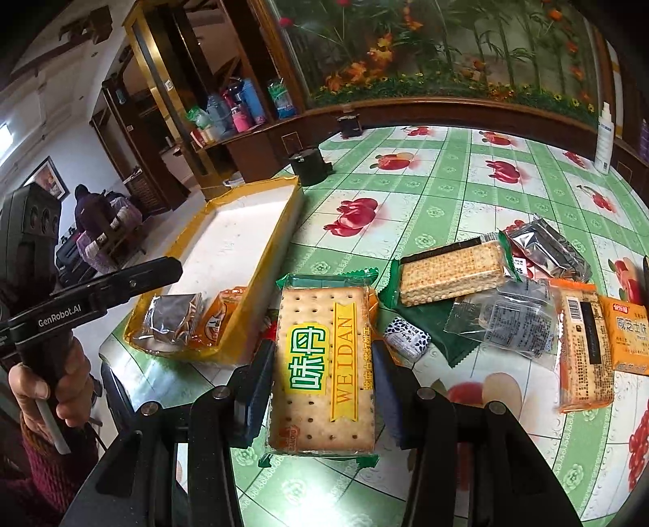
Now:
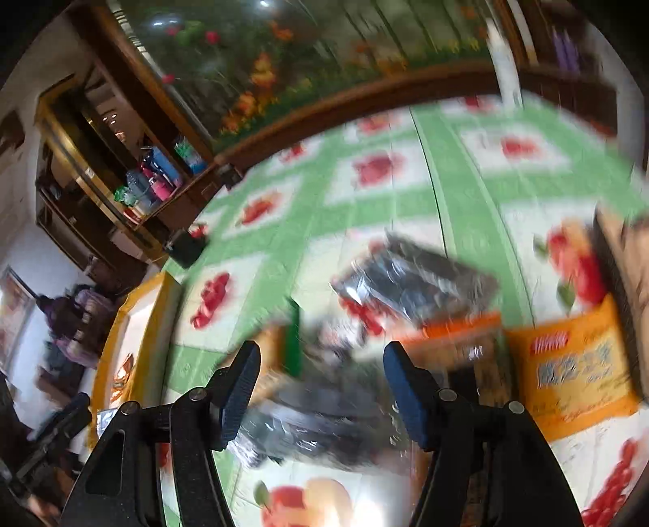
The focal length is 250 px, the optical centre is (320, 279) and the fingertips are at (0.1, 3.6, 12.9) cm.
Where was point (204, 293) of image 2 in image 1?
[343, 209]
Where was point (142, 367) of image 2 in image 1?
[272, 251]
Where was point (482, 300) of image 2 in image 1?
[586, 276]
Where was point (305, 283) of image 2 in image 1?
[468, 227]
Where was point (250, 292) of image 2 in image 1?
[411, 219]
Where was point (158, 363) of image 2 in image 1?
[281, 256]
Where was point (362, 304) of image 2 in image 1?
[526, 252]
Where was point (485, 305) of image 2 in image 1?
[587, 278]
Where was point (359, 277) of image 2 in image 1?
[528, 233]
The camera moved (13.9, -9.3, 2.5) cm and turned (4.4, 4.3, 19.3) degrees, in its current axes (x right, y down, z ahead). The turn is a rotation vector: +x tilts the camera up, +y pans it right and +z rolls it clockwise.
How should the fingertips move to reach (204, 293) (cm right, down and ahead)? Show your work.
Same point in image 1: (343, 209)
Lens distortion: too large to triangulate
Estimated depth ≈ 32.4 cm
Right of the camera ≈ -16.4 cm
Down from the camera ≈ 1.9 cm
From the fingertips = (right, down, depth) − fingertips = (-16.4, 1.9, 32.4) − (0.1, 3.6, 12.9) = (-16.5, -1.7, 19.5) cm
Would closing now pinch that exact spot? no
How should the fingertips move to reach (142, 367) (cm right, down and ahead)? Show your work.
Same point in image 1: (272, 251)
Lens distortion: too large to triangulate
Estimated depth ≈ 22.4 cm
Right of the camera ≈ -21.0 cm
Down from the camera ≈ 10.3 cm
From the fingertips = (right, down, depth) − fingertips = (-21.0, 10.3, 22.4) − (0.1, 3.6, 12.9) = (-21.1, 6.7, 9.5) cm
Would closing now pinch that exact spot? no
